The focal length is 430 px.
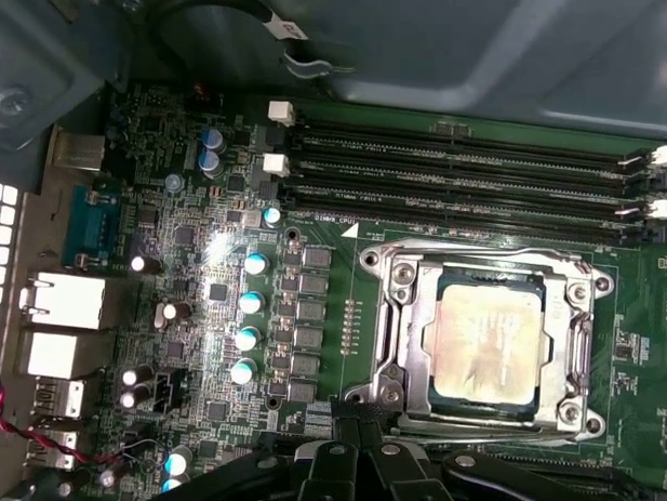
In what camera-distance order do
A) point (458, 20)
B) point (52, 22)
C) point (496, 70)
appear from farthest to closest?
point (496, 70)
point (458, 20)
point (52, 22)

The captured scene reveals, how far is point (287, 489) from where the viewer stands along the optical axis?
0.339 feet

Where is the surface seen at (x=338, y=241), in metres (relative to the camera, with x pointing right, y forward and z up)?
(0.002, 0.171, 0.003)

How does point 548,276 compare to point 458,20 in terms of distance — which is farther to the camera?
point 548,276

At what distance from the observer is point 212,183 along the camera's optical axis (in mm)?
173

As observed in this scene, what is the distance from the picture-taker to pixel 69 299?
5.44 inches

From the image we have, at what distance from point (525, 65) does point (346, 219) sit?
0.082m

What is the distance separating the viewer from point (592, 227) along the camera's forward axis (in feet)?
0.565

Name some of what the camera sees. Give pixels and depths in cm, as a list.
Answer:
- cpu cover [576, 346]: 16.4 cm

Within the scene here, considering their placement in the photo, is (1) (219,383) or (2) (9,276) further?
(1) (219,383)

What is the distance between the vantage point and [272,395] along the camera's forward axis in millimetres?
166

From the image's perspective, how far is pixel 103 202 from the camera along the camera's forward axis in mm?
167

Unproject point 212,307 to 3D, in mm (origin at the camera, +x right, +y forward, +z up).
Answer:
(-48, 168, -23)

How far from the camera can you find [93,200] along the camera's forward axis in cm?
16.6

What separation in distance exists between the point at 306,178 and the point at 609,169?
0.403 ft

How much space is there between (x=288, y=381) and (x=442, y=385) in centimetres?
5.9

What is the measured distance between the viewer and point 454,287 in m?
0.163

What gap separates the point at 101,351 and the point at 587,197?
19.8 cm
